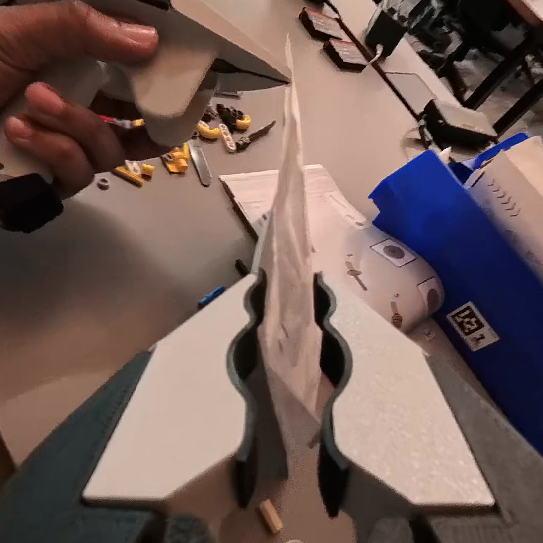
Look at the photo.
As for the surface at [38, 428] and the booklet at [337, 212], the farther away is the booklet at [337, 212].
From the surface at [38, 428] to the booklet at [337, 212] it is 11.7 in.
From the viewpoint of this photo, the bin at [501, 296] is 12.2 in away.
The z-distance from the camera to the bag at [293, 247] is 5.9 in.
Measured from the camera, the worktop at [104, 296] is 9.9 in away.
The z-distance from the camera to the surface at [503, 371] is 13.0 in.
Of the surface at [487, 389] and the surface at [162, 232], nearest the camera position is the surface at [162, 232].
